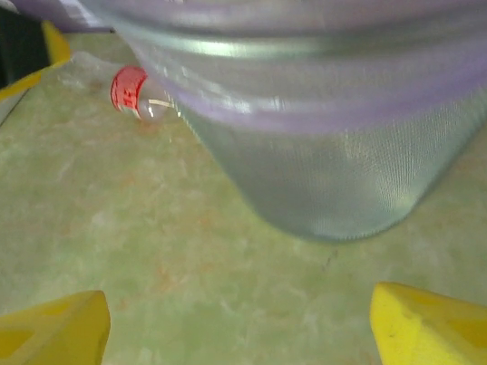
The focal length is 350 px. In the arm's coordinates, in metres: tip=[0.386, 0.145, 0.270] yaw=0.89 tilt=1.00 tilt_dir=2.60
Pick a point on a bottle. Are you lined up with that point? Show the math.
Bottle: at (123, 85)
Going straight down, the gripper lands at: (304, 357)
Error right in the image ≈ -0.174 m
Error up in the image ≈ 0.291 m
Image right, in the arm's axes = (cos(yaw), sin(yaw)) = (cos(0.89), sin(0.89)) = (0.629, 0.777)
Image up, in the arm's axes = (-sin(yaw), cos(yaw)) = (-0.777, 0.629)
Move = error right × image right + error up × image up = -0.174 × (0.629, 0.777) + 0.291 × (-0.777, 0.629) = (-0.336, 0.048) m
Goal = tip + move = (0.386, 0.145) + (-0.336, 0.048) = (0.050, 0.193) m
Length of the move = √((-0.336)² + 0.048²) = 0.339 m
Lined up (within 0.02 m)? 0.339 ≥ 0.02, so no
